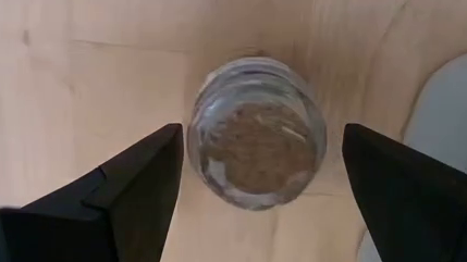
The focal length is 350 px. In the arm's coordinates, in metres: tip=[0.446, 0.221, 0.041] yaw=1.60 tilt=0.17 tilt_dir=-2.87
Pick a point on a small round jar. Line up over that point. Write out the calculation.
Small round jar: at (257, 154)
Going straight down, the gripper lands at: (265, 142)
Offset right in the picture ≈ -0.003 m
Offset up in the picture ≈ 0.001 m
Picture right, in the arm's axes = (cos(yaw), sin(yaw)) = (cos(1.60), sin(1.60)) = (-0.029, 1.000)
Picture up, in the arm's axes = (-sin(yaw), cos(yaw)) = (-1.000, -0.029)
Move = offset right * picture right + offset up * picture up = -0.003 * (-0.029, 1.000) + 0.001 * (-1.000, -0.029) = (-0.001, -0.003) m
Target = tip + move = (0.446, 0.221) + (-0.001, -0.003) = (0.445, 0.218) m
Length of the move = sqrt((-0.001)^2 + (-0.003)^2) = 0.003 m
Lined up already (within 0.02 m)? 0.003 < 0.02, so yes
